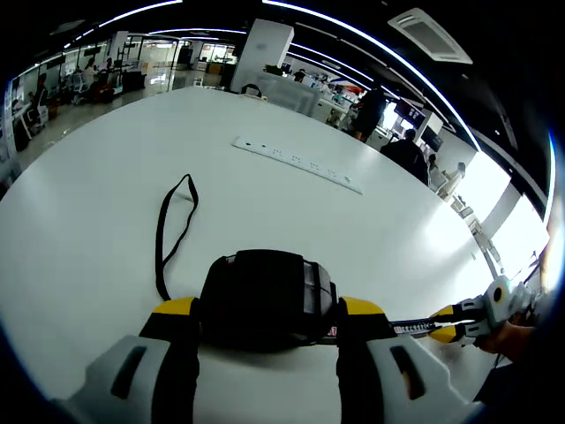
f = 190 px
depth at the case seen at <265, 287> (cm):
8.2
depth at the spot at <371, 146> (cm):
268.5
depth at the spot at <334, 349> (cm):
13.5
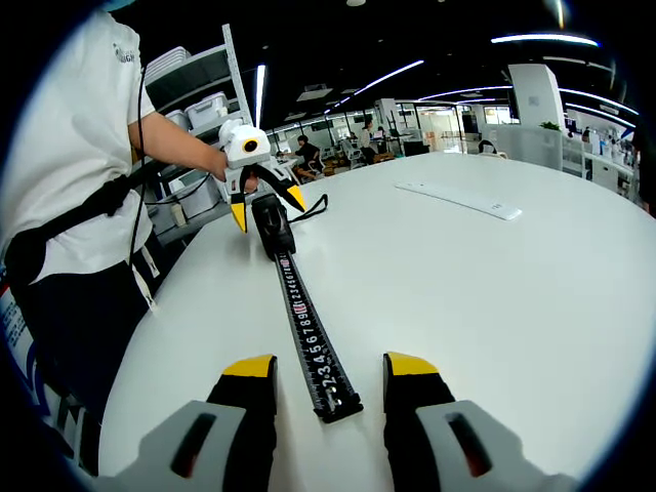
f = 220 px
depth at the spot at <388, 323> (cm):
15.7
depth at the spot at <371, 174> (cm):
68.1
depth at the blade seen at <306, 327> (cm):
16.0
